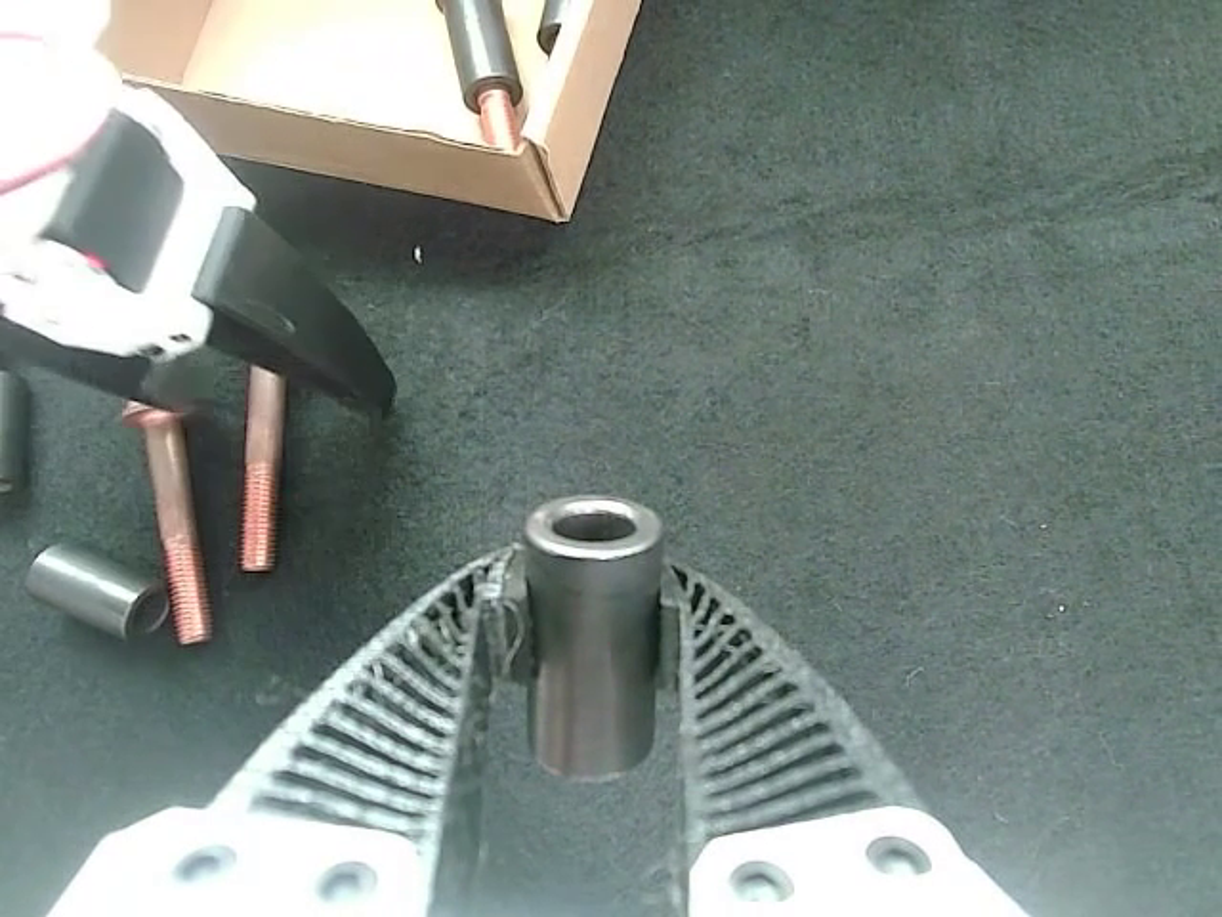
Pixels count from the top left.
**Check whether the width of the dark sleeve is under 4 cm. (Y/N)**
Y

